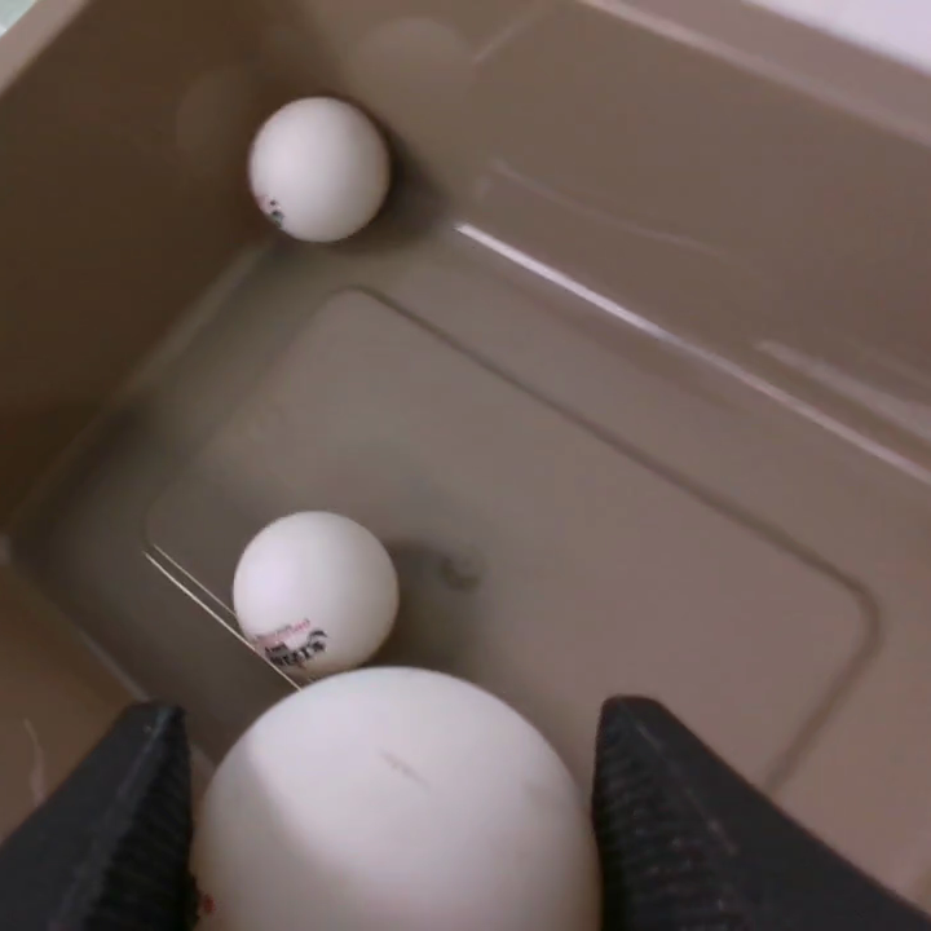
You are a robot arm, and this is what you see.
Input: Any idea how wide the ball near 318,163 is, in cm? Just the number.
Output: 3.9
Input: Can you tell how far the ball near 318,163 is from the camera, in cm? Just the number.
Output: 32.2
